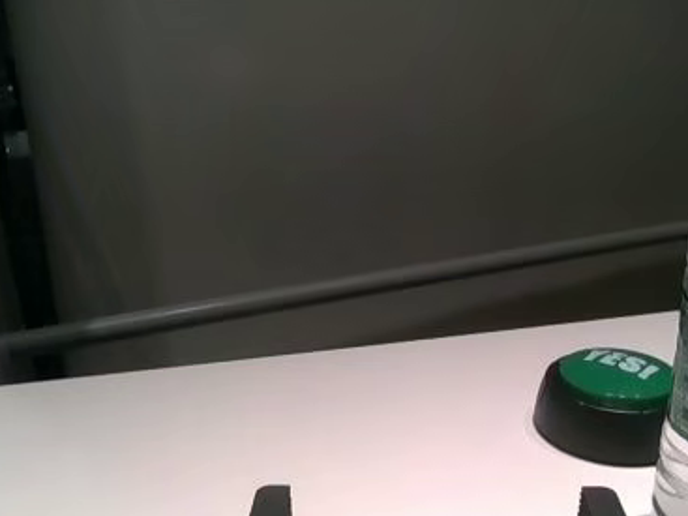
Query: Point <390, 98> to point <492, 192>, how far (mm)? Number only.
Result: 217
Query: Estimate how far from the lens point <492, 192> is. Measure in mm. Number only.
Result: 1091
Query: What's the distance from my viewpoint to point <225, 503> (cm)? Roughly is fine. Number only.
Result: 36
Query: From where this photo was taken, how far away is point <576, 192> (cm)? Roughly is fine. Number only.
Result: 114
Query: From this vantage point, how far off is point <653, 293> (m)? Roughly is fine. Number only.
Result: 1.20
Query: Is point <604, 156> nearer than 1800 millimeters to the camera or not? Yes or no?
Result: yes
